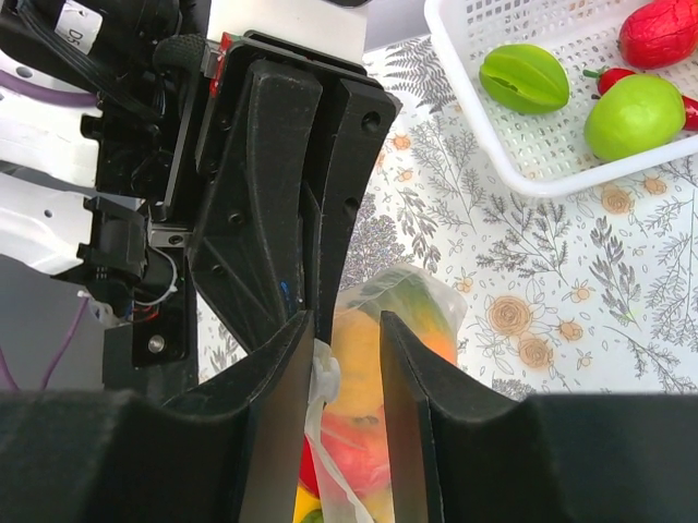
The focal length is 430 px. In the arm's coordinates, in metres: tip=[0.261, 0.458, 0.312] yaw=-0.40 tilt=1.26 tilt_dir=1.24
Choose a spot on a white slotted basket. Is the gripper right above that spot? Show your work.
White slotted basket: pixel (541, 157)
Going straight down, the gripper lands at: (414, 394)
Offset right in the image ~ 0.150 m
Offset up in the image ~ 0.238 m
Image right, in the arm's axes = (cos(yaw), sin(yaw)) = (cos(-0.40), sin(-0.40)) = (0.921, -0.389)
Image up, in the arm's axes = (-sin(yaw), cos(yaw)) = (0.389, 0.921)
Move = offset right * image right + offset up * image up = 0.150 * (0.921, -0.389) + 0.238 * (0.389, 0.921) = (0.231, 0.161) m
New position = tip + move = (0.261, 0.458) + (0.231, 0.161) = (0.492, 0.619) m
Distance to move = sqrt(0.231**2 + 0.161**2) = 0.282 m
Lined up (within 0.02 m)? 0.282 >= 0.02, so no
